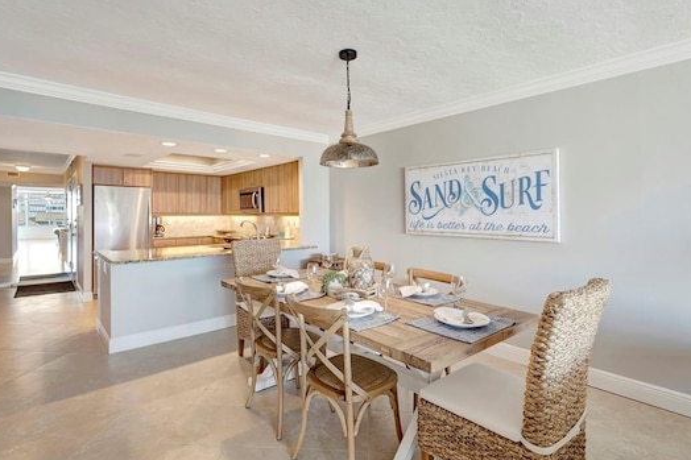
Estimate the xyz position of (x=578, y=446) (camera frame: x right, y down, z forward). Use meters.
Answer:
(1.00, 0.93, 1.59)

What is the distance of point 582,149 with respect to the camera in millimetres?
2822

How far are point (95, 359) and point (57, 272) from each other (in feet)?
20.0

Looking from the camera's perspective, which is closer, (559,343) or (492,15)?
(559,343)

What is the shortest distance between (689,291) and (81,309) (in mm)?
6494

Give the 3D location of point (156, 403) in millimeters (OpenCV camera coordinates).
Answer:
(-1352, 1235, 2570)

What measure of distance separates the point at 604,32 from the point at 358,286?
89.5 inches

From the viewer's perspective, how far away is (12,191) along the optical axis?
29.4 feet

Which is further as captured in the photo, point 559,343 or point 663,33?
point 663,33

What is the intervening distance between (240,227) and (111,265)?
12.4 feet

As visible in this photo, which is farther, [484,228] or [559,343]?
[484,228]

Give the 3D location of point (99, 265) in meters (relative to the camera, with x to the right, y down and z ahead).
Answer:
(-2.82, 0.40, 4.05)

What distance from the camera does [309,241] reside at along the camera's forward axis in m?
4.91

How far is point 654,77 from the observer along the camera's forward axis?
2.48 m

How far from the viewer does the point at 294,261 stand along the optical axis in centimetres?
471

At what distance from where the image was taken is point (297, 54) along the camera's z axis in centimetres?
242

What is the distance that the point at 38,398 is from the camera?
8.53 ft

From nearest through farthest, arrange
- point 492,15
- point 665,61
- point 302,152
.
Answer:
point 492,15 → point 665,61 → point 302,152

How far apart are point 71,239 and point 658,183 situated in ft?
28.8

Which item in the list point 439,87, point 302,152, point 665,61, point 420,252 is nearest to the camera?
point 665,61

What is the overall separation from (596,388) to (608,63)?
2.48 meters

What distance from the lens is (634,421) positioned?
2.43 metres

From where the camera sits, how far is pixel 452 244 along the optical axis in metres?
3.69
